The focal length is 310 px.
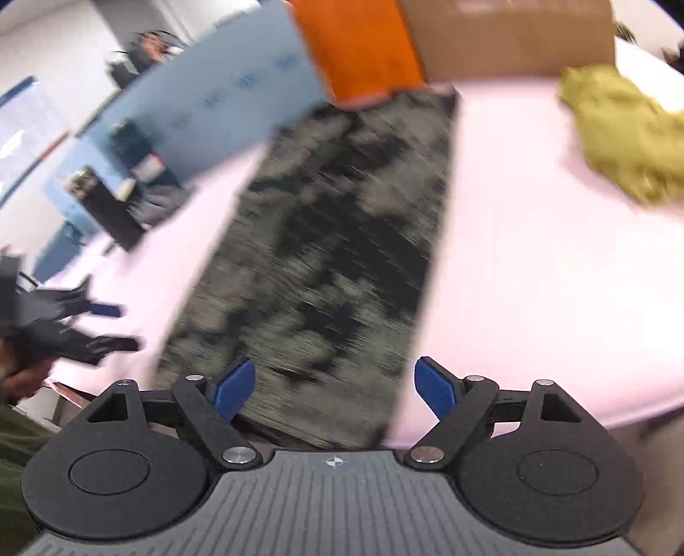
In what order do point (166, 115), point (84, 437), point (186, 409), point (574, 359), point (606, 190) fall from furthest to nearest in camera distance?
1. point (166, 115)
2. point (606, 190)
3. point (574, 359)
4. point (186, 409)
5. point (84, 437)

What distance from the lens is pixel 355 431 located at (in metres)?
0.19

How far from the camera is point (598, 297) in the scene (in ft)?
0.60

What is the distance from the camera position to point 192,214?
508 millimetres

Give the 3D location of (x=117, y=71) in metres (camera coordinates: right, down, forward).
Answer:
(-0.516, -0.509, 0.486)

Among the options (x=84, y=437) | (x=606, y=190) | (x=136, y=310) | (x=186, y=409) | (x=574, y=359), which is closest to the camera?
(x=84, y=437)

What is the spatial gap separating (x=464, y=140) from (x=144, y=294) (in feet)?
1.61

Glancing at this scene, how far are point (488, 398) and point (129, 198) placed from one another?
709 millimetres

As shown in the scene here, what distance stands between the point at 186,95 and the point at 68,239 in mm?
625

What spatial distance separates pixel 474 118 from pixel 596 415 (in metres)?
0.41

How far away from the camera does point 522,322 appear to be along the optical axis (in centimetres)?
19.9

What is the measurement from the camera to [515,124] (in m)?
0.35

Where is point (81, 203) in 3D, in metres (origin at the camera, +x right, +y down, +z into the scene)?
(-0.475, -0.157, 0.441)

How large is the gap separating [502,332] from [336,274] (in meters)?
0.15

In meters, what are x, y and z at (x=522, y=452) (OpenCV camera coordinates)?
(0.039, 0.034, 0.053)

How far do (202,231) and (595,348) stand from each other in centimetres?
49.5

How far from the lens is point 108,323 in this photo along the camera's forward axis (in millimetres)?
414

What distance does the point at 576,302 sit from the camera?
0.19 meters

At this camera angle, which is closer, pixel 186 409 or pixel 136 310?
pixel 186 409

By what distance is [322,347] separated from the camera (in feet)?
0.80

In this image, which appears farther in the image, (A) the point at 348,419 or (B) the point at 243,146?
(B) the point at 243,146

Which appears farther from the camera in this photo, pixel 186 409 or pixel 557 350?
pixel 557 350

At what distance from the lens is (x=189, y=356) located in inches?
11.51
